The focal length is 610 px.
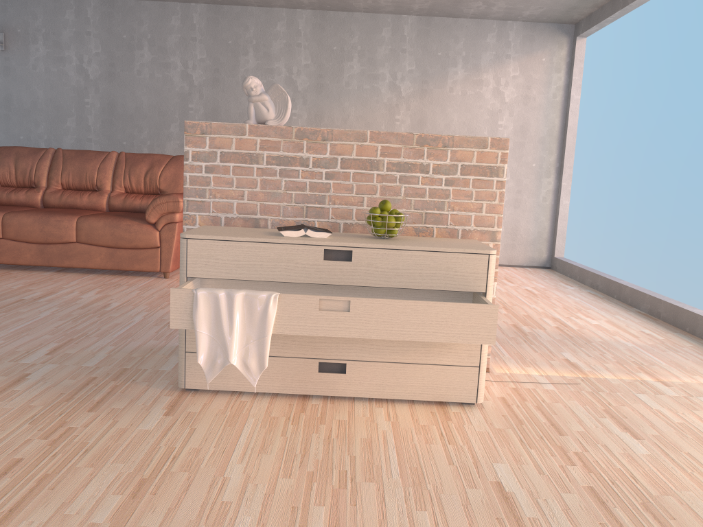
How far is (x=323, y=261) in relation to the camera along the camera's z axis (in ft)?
7.41

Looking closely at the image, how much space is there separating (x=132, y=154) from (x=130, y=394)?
3.59 meters

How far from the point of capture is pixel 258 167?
266 centimetres

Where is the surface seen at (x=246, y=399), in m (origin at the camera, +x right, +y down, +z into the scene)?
(-0.40, 0.52, 2.30)

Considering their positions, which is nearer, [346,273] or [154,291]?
[346,273]

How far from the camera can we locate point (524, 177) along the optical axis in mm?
6286

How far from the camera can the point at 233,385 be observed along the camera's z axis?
233 cm

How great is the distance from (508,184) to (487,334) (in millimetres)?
4498

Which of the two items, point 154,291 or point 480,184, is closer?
point 480,184

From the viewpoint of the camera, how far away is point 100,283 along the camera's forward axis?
4357mm

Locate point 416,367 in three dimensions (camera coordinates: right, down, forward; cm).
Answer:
(25, 40, 232)

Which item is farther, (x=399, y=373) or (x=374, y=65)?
(x=374, y=65)

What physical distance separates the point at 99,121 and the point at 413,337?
5252 millimetres

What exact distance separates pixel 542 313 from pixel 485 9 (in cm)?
315

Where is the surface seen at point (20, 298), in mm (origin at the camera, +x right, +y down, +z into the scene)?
(-2038, 218, 3754)

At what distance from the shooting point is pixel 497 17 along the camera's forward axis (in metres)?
5.97

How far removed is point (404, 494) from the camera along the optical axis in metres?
1.67

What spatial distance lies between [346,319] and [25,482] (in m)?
1.04

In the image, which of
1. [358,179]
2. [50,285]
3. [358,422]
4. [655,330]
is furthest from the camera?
[50,285]

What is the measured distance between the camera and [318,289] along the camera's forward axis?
7.93 feet

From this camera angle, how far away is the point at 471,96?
6.17m

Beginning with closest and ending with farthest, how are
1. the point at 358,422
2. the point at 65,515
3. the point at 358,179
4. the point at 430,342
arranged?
the point at 65,515
the point at 358,422
the point at 430,342
the point at 358,179

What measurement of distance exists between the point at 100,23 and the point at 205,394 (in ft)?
16.8
